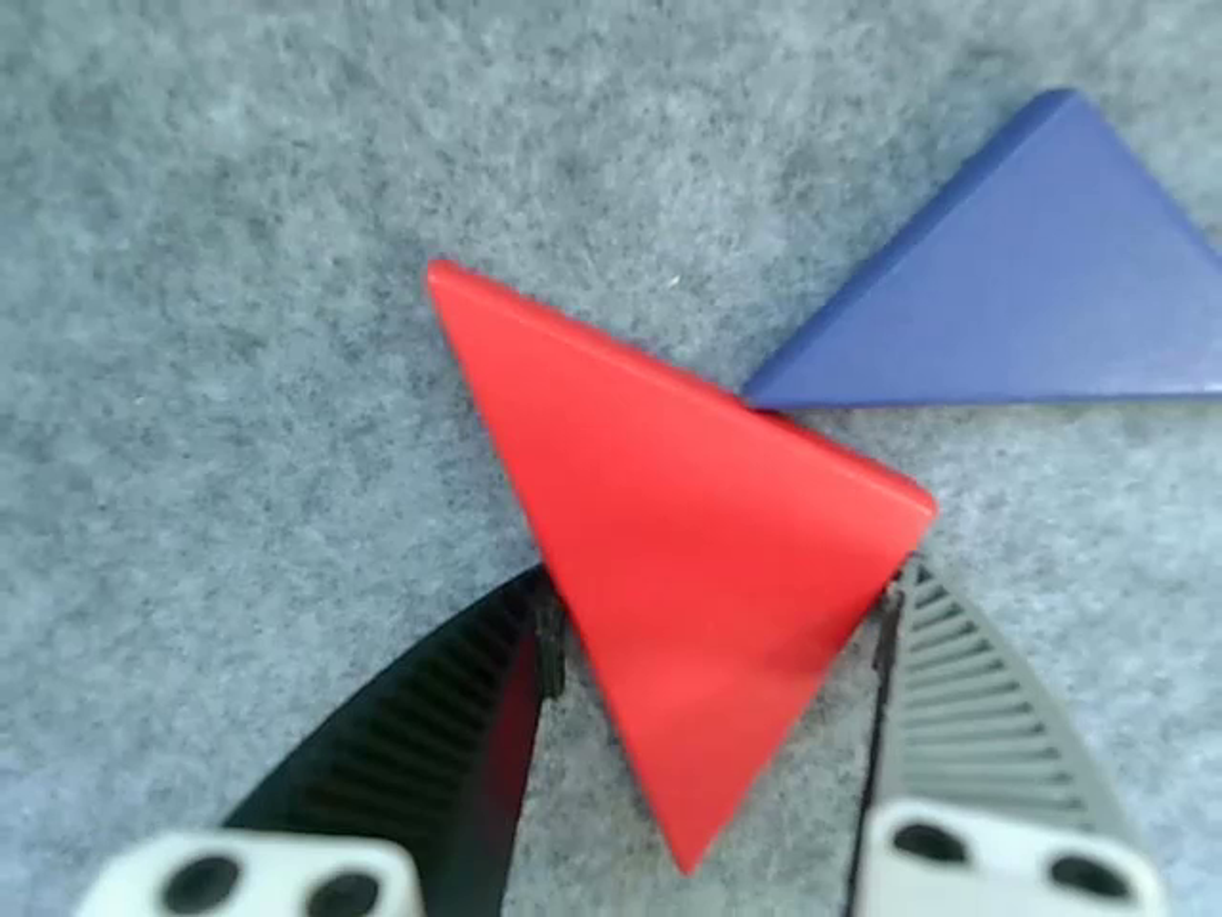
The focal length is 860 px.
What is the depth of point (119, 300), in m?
0.109
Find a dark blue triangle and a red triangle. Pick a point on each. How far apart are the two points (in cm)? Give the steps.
Dark blue triangle: at (1014, 287), depth ≈ 9.5 cm
Red triangle: at (671, 516), depth ≈ 10.9 cm
Offset in the image plane ≈ 4.5 cm
Depth offset = 10.9 − 9.5 = 1.4 cm
Straight-line distance = √(offset in the image plane² + depth offset²) = √(4.5² + 1.4²) = 4.7 cm
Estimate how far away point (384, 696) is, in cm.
9.7
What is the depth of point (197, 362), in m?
0.112
